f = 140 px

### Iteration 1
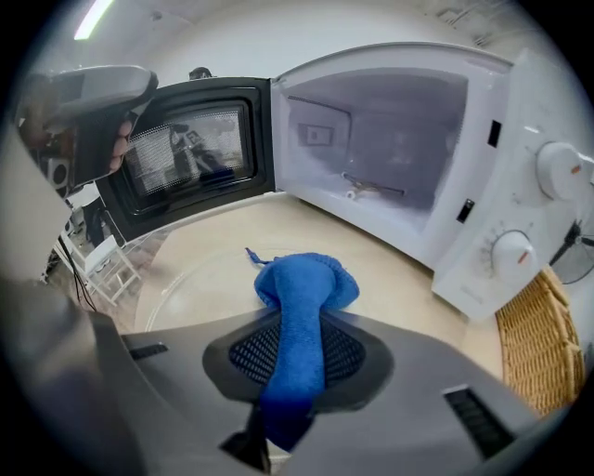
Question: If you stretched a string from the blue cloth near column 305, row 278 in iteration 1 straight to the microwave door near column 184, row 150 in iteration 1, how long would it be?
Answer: 293 mm

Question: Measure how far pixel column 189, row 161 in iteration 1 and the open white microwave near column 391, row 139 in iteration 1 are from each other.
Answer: 468 mm


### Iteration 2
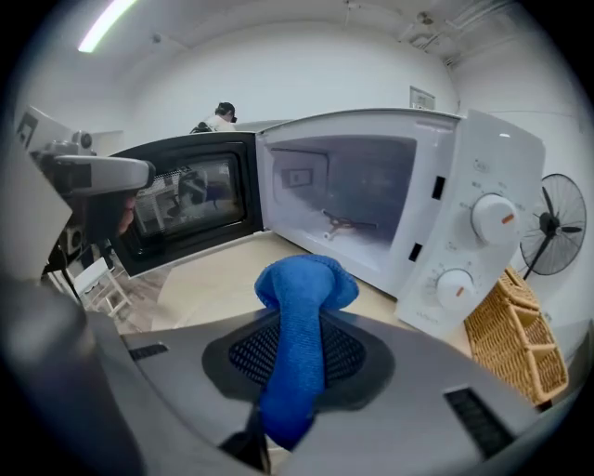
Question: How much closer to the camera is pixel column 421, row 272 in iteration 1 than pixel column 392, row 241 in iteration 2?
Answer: 124 mm

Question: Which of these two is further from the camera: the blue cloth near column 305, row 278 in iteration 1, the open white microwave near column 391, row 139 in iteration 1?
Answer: the open white microwave

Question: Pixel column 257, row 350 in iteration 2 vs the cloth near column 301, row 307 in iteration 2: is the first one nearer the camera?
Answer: yes

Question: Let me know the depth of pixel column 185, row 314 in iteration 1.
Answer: 114 mm

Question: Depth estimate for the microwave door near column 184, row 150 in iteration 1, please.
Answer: 183 mm

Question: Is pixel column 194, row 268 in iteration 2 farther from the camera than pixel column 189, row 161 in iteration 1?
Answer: yes

